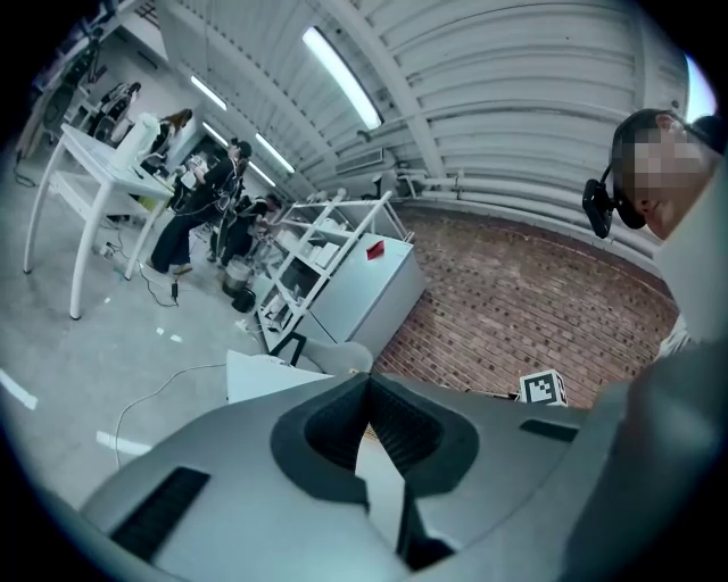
is pixel column 340, row 167 behind pixel column 282, row 315 depth-wise
Return a boolean. true
Would you say pixel column 362, row 237 is behind pixel column 319, row 130, depth-wise, from the camera's view? Return a boolean. false
camera to pixel column 430, row 326 distance pls
No need to be exact. about 5 feet
At what distance from the camera does pixel column 465, row 275 appear? No need to be exact. about 5 feet
how far apart pixel column 282, row 315 and pixel column 362, row 237
No need to be exact. about 5 feet
Report the point-to-point distance between pixel column 340, row 167 and pixel column 415, row 305. No need to be exact. about 9 feet
What's the camera depth reading for pixel column 415, row 305? No need to be exact. about 5 feet
